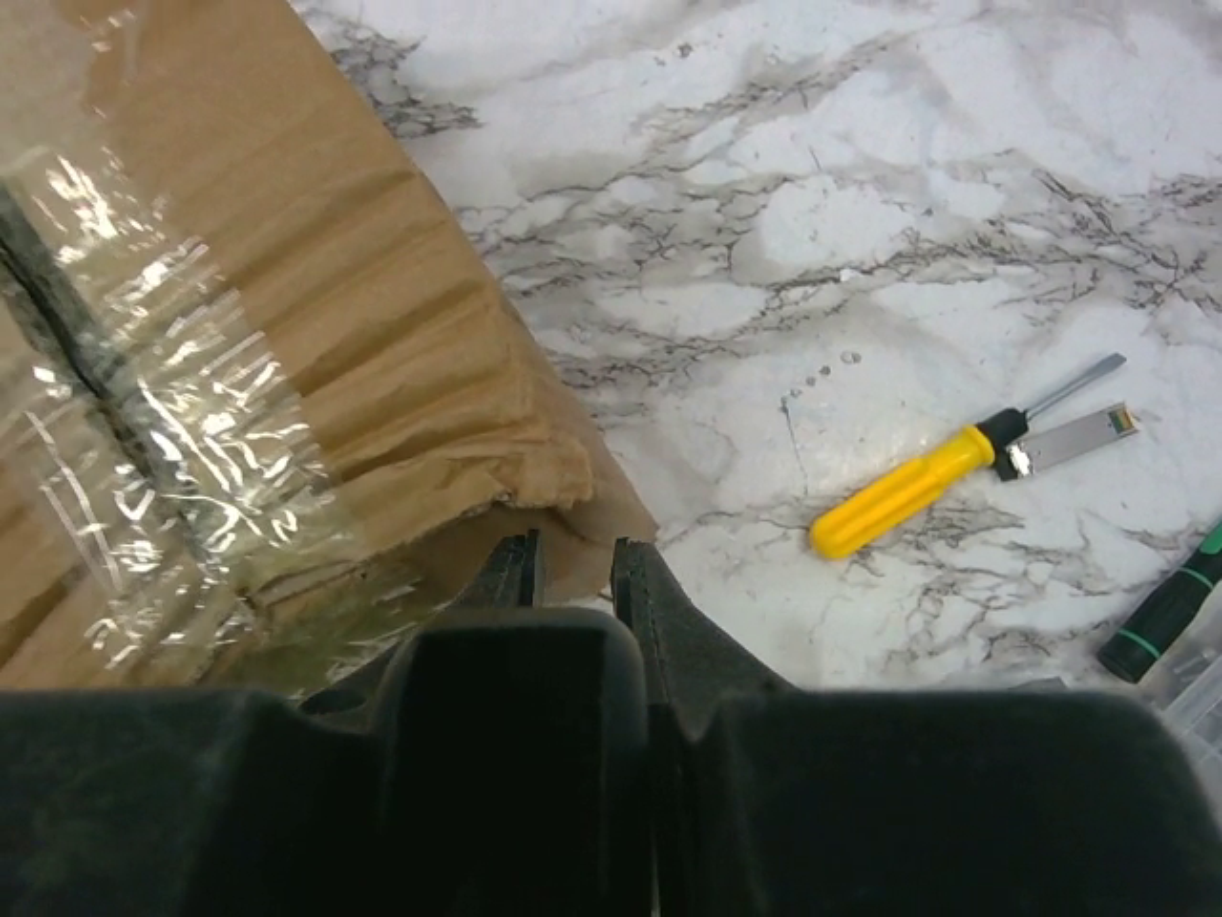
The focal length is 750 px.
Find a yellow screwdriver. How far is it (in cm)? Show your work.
Position in the image: (923, 478)
Edges: (815, 547), (1121, 355)
Size in the image = sqrt((1121 - 815)^2 + (547 - 355)^2) = 361 px
True size ≈ 15.0 cm
Distance = focal length * true size / size in the image = 750 * 15.0 / 361 = 31.2 cm
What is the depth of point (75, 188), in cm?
14.7
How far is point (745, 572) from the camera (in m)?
0.328
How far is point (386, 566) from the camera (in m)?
0.141
